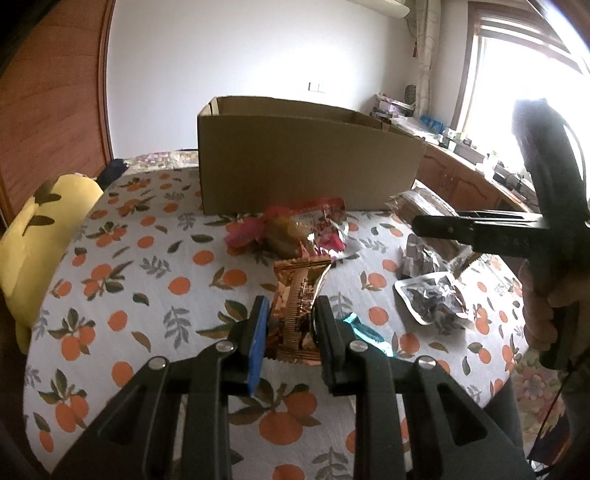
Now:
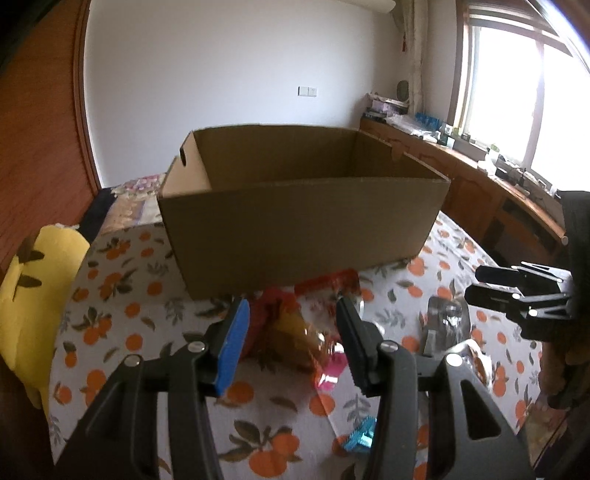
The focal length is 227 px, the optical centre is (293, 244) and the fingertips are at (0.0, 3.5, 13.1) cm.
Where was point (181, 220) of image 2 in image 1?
[211, 137]
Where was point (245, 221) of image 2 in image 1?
[259, 142]
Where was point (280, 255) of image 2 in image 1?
[282, 177]
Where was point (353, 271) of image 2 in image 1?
[340, 200]
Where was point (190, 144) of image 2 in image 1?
[214, 105]
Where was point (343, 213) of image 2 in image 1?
[334, 149]
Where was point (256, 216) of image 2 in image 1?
[268, 139]
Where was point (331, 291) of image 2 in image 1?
[321, 213]
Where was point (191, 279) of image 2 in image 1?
[208, 191]
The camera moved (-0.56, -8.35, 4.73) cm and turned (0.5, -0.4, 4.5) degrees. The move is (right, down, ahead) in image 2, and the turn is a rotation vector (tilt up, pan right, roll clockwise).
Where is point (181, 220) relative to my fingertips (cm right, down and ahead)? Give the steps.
In image 1: (211, 137)
Lens distortion: too large to triangulate
Depth by eye: about 15.1 cm
Right of the camera: about -8.1 cm
Down from the camera: about -1.8 cm
Offset = (right, down, depth) - fingertips = (-8.1, -1.8, 15.1) - (0.0, 3.5, 13.1) = (-8.1, -5.3, 2.0) cm
Is that point where the fingertips would close? no
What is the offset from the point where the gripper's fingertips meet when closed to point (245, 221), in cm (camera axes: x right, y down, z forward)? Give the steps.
In image 1: (259, 142)
Lens distortion: too large to triangulate
Depth by eye: about 16.9 cm
Right of the camera: about -3.7 cm
Down from the camera: about -1.8 cm
Offset = (right, down, depth) - fingertips = (-3.7, -1.8, 16.9) - (0.0, 3.5, 13.1) = (-3.7, -5.3, 3.8) cm
Is that point where the fingertips would close? no
